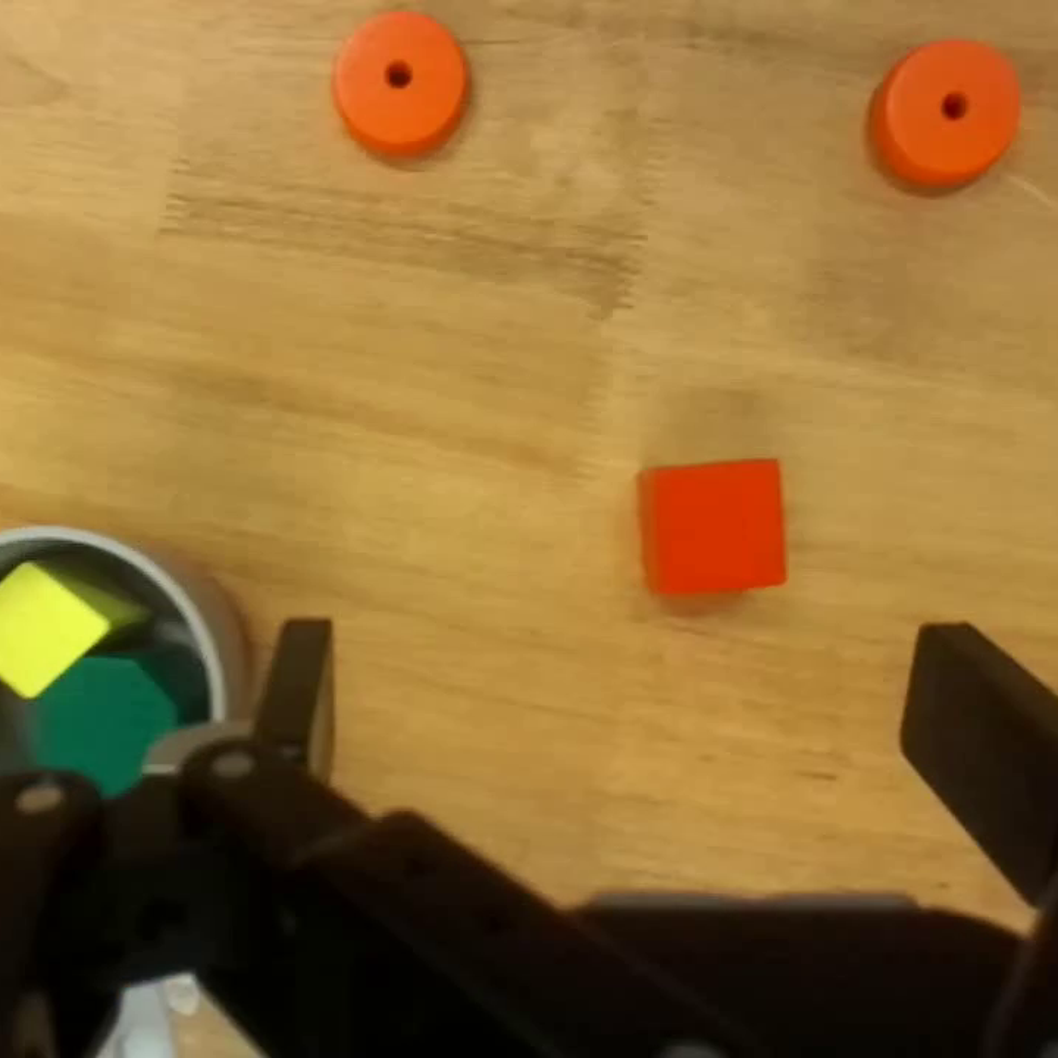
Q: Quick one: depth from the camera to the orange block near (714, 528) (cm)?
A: 27.6 centimeters
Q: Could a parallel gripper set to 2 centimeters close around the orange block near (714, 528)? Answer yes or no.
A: no
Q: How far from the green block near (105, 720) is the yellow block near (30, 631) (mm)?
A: 30 millimeters
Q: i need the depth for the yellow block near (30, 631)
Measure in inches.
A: 10.8 inches
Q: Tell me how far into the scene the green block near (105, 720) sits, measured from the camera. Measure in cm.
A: 27.2 centimeters
